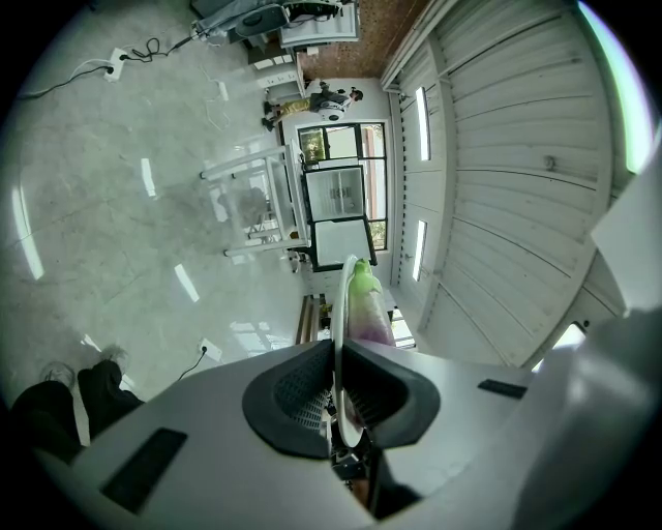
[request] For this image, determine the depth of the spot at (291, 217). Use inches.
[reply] It's roughly 62.6 inches from the lens.
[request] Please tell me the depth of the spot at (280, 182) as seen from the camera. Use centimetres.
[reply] It's roughly 131.0 centimetres from the lens.
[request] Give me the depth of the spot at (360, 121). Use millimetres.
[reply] Close to 3118 millimetres.
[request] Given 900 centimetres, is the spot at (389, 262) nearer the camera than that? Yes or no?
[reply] Yes
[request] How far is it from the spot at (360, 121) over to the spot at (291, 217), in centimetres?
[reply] roughly 360.2 centimetres
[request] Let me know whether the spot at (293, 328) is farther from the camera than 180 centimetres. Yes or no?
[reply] Yes
